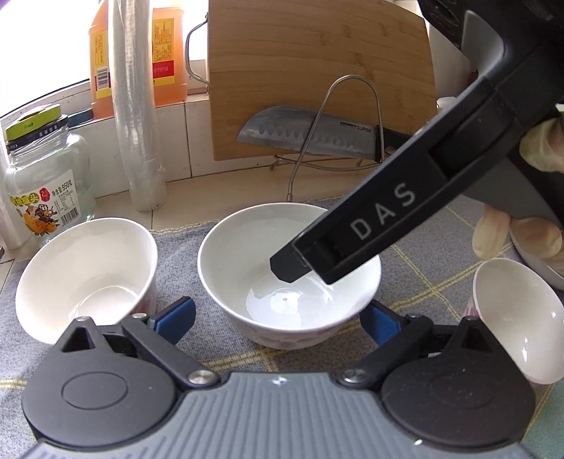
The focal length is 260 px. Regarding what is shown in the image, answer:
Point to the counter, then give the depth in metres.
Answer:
(226,198), 0.306 metres

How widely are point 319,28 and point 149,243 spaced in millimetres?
302

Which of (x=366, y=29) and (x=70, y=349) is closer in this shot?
(x=70, y=349)

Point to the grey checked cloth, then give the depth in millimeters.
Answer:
(419, 279), 209 millimeters

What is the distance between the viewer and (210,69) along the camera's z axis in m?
0.224

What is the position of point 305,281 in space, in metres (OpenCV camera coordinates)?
(0.019, 0.034, 0.196)

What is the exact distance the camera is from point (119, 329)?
86 millimetres

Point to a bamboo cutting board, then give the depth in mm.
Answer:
(317, 74), 261 mm

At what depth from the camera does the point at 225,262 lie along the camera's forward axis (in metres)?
0.170

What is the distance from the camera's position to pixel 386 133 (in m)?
0.298

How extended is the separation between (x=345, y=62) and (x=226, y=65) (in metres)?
0.148

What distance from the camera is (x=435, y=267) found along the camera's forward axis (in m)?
0.221

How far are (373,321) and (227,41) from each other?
28.5 cm

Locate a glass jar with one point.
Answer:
(42, 184)

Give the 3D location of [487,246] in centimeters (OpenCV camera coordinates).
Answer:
(9.4, 0.4, 9.2)

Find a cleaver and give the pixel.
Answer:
[284,125]

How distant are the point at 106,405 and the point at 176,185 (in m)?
0.325

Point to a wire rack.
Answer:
(338,124)

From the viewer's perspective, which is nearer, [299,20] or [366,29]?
[299,20]

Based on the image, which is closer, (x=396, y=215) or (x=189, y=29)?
(x=396, y=215)

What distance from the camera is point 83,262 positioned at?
0.536ft

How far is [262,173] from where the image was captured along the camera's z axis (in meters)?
0.361

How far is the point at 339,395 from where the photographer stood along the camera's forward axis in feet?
0.169
